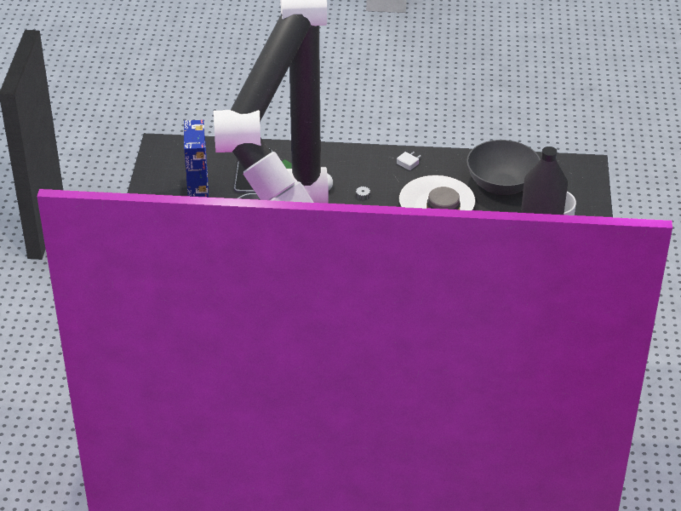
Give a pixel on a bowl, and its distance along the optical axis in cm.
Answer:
(501,165), 352.9 cm

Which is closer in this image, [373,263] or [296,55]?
[373,263]

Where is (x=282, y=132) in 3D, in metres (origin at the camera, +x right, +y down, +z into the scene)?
(-0.195, -0.412, 5.194)

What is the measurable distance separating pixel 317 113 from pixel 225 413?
619 millimetres

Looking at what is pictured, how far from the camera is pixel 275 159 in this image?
2883mm

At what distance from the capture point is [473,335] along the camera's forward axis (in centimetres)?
285.5

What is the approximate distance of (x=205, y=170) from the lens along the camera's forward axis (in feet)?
10.943

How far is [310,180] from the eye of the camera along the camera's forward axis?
3.159 meters

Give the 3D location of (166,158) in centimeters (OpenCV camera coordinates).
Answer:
(-40.0, -22.2, 356.3)

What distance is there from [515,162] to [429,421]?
30.25 inches

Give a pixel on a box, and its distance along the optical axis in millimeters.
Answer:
(196, 158), 3312 millimeters

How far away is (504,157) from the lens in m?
3.530

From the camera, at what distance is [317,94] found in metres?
3.048

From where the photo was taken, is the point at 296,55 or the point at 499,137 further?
the point at 499,137

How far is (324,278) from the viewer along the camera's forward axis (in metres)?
2.789

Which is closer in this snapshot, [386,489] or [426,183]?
[386,489]

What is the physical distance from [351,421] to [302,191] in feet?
1.552

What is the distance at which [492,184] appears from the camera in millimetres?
3402

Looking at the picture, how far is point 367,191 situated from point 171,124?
189.9 centimetres
